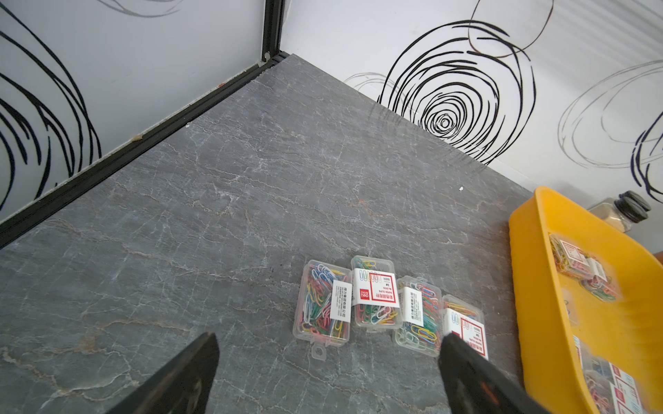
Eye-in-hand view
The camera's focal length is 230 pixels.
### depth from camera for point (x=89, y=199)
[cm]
22.9 cm

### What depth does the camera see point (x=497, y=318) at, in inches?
12.2 in

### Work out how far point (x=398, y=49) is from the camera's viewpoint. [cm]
48.8 cm

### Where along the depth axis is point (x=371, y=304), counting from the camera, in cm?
23.6 cm

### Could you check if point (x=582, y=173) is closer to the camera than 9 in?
no

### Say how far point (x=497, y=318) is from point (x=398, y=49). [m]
0.493 m

